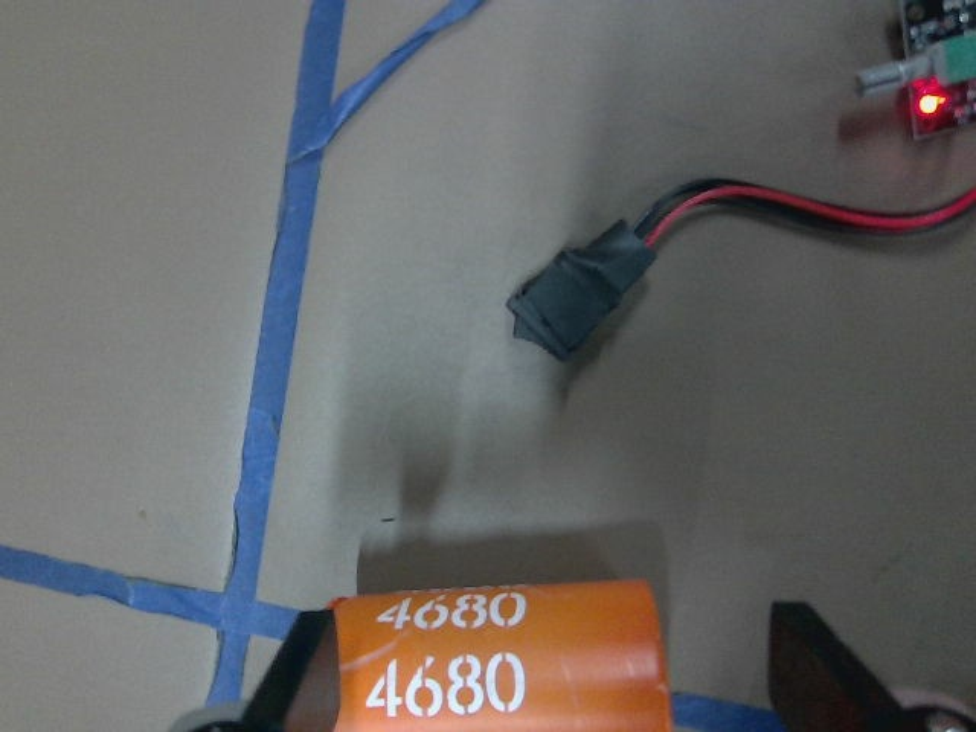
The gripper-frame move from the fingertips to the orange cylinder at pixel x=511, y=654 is 8 mm left, 5 mm down and 5 mm back.
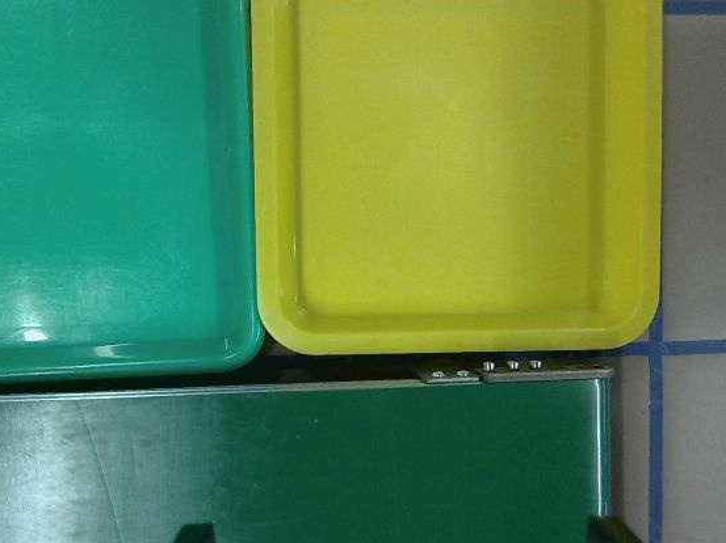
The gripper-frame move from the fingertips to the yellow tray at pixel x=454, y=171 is 58 mm right, 127 mm up and 276 mm forward.
